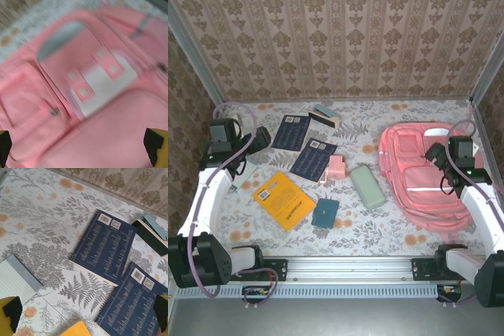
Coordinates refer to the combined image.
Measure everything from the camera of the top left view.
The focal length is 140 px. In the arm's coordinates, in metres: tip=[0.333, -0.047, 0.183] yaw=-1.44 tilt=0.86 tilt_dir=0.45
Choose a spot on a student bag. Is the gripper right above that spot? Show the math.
Student bag: pixel (109, 140)
Going straight down, the gripper lands at: (103, 135)
Offset right in the image: about 0.007 m
Offset up in the image: about -0.006 m
Image right, in the arm's axes = (cos(yaw), sin(yaw)) = (cos(-1.44), sin(-1.44)) = (0.130, -0.991)
Image up, in the arm's axes = (-sin(yaw), cos(yaw)) = (0.991, 0.130)
Move = offset right * image right + offset up * image up = 0.007 * (0.130, -0.991) + (-0.006) * (0.991, 0.130) = (-0.005, -0.008) m
Target = tip + move = (0.333, -0.047) + (-0.005, -0.008) = (0.328, -0.055) m
Distance to move = sqrt((-0.005)^2 + (-0.008)^2) = 0.009 m
Lined up (within 0.02 m)? 0.009 < 0.02, so yes
